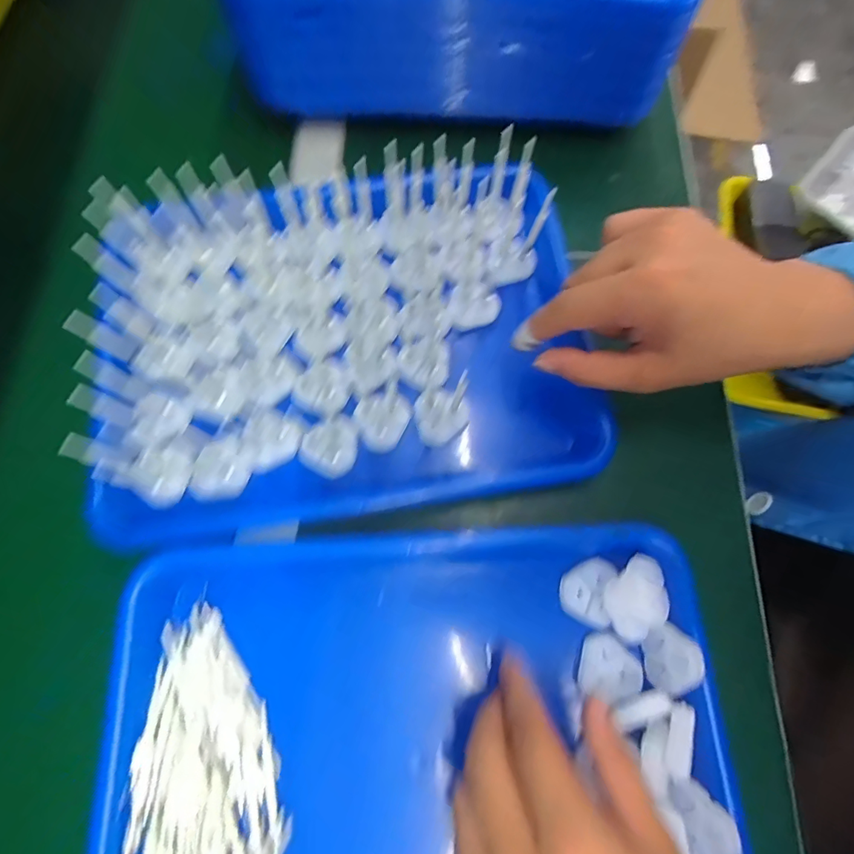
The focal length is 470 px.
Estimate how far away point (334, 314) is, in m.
0.27
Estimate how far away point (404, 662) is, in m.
0.24
